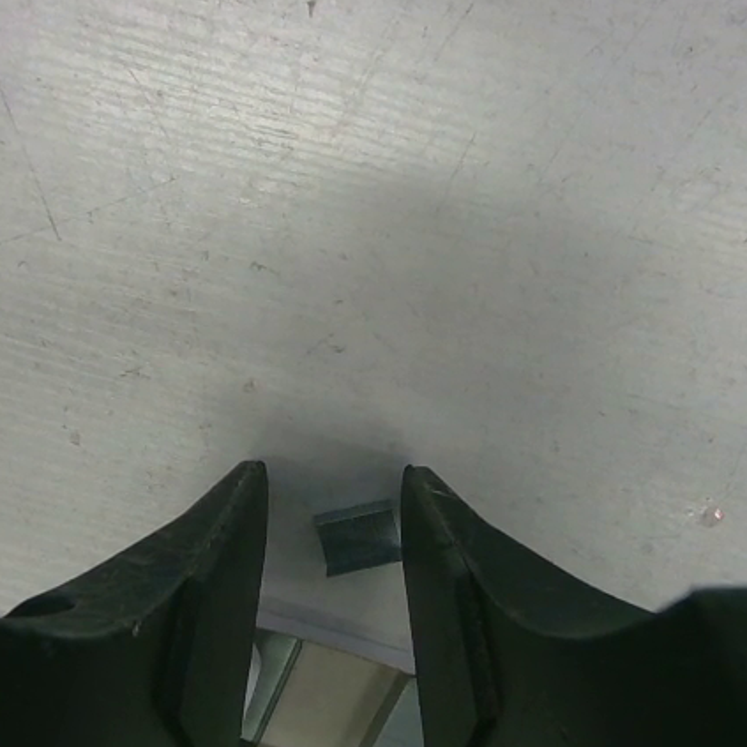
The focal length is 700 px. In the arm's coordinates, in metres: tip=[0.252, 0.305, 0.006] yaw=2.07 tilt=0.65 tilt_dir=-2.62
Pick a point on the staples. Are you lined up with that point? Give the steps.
Staples: pixel (355, 537)
Spot straight below the gripper: (334, 478)
Offset right in the image ~ 0.005 m
Offset up in the image ~ -0.013 m
Image right, in the arm's axes = (cos(yaw), sin(yaw)) = (cos(2.07), sin(2.07)) = (-0.479, 0.878)
Image up, in the arm's axes = (-sin(yaw), cos(yaw)) = (-0.878, -0.479)
Move = offset right * image right + offset up * image up = 0.005 * (-0.479, 0.878) + (-0.013) * (-0.878, -0.479) = (0.009, 0.011) m
Target = tip + move = (0.252, 0.305) + (0.009, 0.011) = (0.261, 0.316) m
Distance to move = sqrt(0.009**2 + 0.011**2) = 0.014 m
Lined up (within 0.02 m)? 0.014 < 0.02, so yes
